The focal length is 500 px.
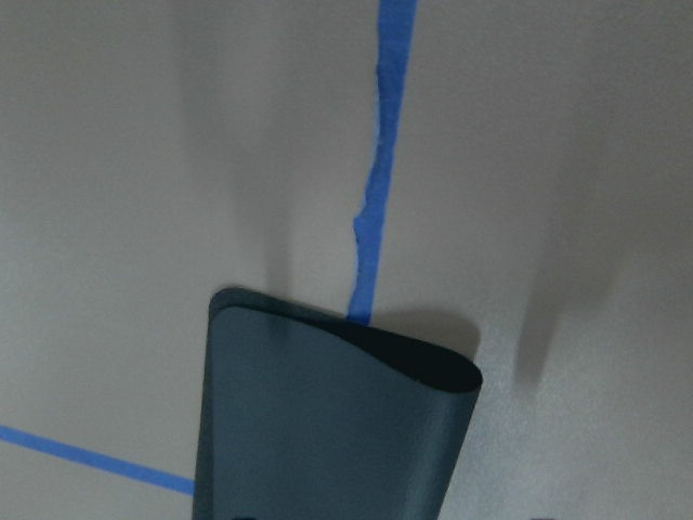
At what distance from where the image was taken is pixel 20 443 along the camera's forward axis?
0.251m

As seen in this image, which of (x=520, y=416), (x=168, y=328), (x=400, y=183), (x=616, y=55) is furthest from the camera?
(x=168, y=328)

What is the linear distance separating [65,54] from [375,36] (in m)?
0.103

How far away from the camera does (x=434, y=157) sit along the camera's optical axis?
14.8 cm

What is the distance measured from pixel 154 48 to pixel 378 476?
16.1 cm

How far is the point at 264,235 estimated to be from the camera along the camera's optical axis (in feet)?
0.563

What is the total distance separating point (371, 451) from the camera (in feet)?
0.574

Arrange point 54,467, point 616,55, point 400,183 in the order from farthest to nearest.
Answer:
point 54,467
point 400,183
point 616,55

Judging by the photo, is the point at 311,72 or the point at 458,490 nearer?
the point at 311,72

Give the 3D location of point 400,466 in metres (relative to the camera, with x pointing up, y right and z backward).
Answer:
(-0.072, 0.018, -0.172)

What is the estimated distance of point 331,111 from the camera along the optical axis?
15.0cm

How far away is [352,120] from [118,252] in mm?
104

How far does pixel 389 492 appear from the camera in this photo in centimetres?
17.8

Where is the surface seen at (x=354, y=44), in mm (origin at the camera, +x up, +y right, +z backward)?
(60, 2, -141)

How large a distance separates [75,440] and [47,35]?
0.592 feet

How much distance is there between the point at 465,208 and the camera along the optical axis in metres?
0.152

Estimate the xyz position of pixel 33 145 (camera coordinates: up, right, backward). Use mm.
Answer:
(41, -113, -180)

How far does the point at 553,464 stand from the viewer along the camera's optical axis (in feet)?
0.591

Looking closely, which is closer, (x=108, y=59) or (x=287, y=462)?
(x=108, y=59)

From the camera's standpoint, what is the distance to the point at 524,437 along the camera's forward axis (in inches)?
7.03

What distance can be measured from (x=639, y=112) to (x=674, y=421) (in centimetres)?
10.2

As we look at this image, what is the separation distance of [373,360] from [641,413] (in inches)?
3.57

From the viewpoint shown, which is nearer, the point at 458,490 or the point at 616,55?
the point at 616,55
